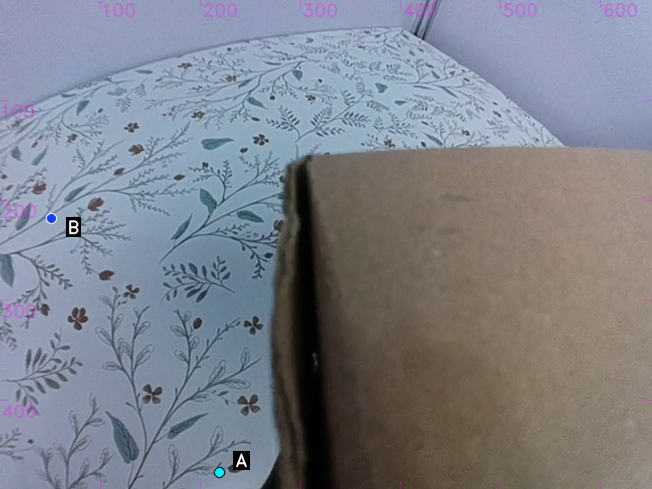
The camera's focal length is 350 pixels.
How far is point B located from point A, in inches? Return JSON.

{"answer_in": 9.6}

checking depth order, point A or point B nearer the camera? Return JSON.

{"answer": "point A"}

